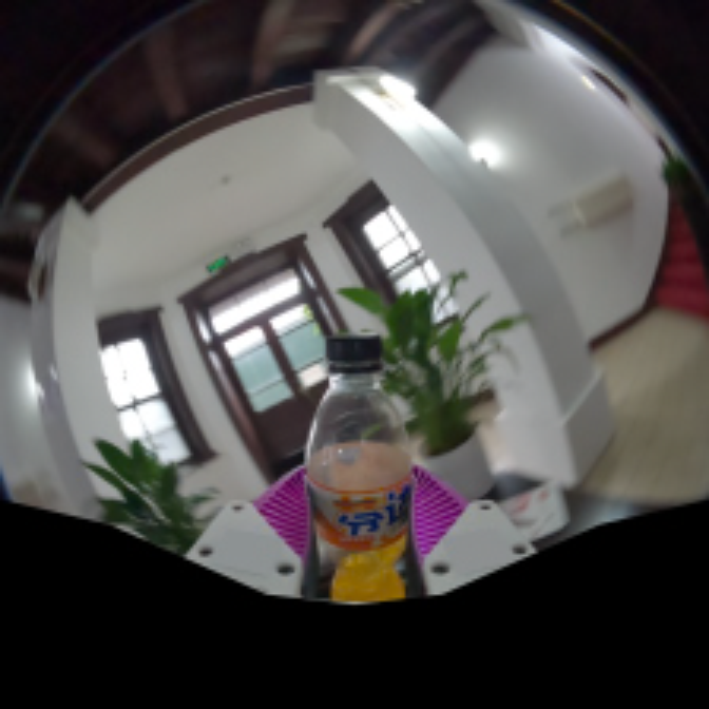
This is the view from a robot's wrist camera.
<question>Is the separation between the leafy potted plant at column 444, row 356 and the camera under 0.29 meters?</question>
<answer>nope</answer>
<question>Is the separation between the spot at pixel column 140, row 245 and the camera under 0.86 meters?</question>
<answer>nope</answer>
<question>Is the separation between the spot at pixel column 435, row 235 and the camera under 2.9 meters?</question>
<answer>yep</answer>
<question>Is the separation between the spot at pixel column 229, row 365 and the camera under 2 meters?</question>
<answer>nope</answer>
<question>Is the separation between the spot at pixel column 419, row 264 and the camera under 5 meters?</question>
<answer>yep</answer>
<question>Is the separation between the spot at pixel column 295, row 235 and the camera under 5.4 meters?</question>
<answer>yep</answer>
